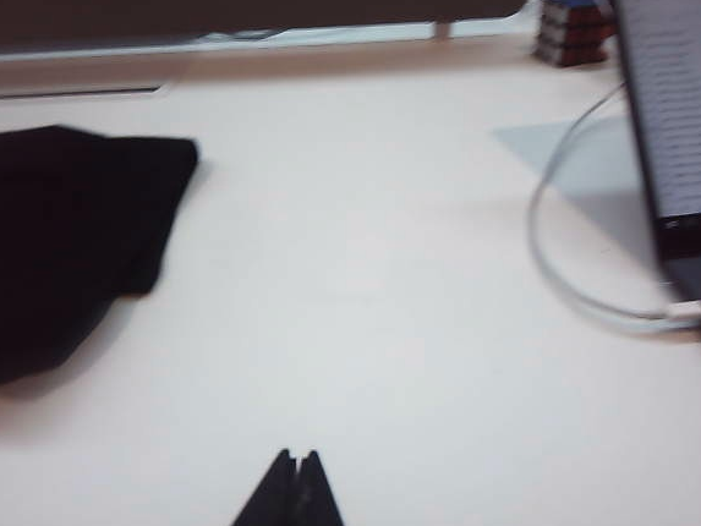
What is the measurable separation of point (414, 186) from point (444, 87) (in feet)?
0.680

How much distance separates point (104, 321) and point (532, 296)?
0.238 metres

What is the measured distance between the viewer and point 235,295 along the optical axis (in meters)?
0.322

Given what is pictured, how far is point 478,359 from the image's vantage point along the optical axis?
0.275m

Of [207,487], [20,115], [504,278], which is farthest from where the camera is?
[20,115]

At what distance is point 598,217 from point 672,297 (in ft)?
0.273

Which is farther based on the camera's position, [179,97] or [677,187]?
[179,97]

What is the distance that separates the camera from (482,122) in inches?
19.60

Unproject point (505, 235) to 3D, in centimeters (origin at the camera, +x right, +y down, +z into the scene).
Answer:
(10.0, -1.8, 35.8)

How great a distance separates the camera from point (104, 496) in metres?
0.227

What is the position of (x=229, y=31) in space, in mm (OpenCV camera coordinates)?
(-146, -280, 673)

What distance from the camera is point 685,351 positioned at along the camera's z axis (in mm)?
273

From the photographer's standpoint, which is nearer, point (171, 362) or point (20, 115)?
point (171, 362)

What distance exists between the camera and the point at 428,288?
320mm

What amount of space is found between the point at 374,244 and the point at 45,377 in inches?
7.74

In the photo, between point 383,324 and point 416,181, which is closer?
point 383,324

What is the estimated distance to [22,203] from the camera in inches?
14.89

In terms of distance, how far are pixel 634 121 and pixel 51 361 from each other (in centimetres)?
33.3

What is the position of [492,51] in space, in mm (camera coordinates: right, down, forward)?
(168, -250, 659)

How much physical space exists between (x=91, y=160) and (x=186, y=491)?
0.281 meters

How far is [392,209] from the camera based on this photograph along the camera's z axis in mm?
388

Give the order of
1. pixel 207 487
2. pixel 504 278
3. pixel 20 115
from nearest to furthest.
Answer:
pixel 207 487, pixel 504 278, pixel 20 115

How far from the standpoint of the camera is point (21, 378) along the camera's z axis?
0.917ft
